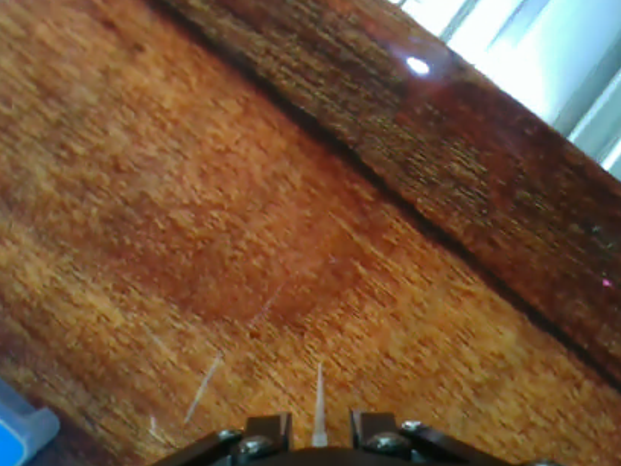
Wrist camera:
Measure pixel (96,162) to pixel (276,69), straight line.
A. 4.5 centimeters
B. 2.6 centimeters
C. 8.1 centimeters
C. 8.1 centimeters
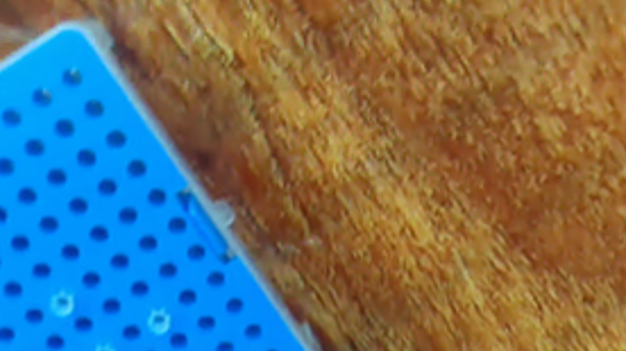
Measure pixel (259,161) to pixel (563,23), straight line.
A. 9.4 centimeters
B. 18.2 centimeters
A. 9.4 centimeters
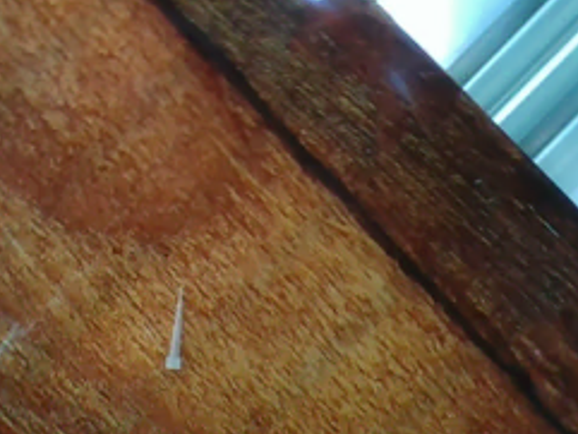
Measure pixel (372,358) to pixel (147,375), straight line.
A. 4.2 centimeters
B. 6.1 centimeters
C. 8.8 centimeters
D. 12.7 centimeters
C. 8.8 centimeters
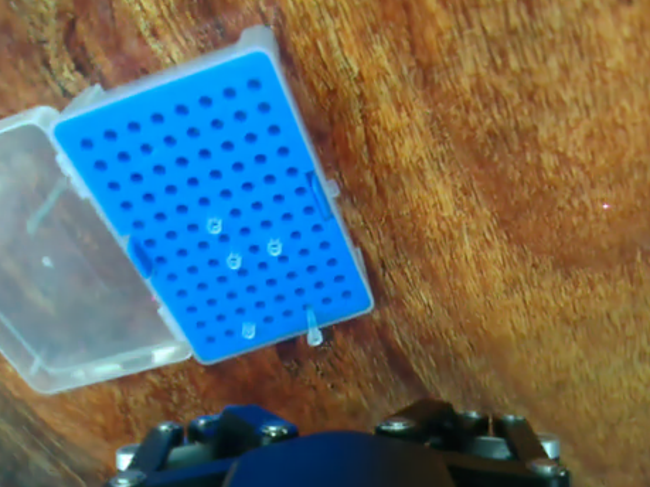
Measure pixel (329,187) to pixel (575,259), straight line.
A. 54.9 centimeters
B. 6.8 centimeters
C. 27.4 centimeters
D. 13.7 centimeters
D. 13.7 centimeters
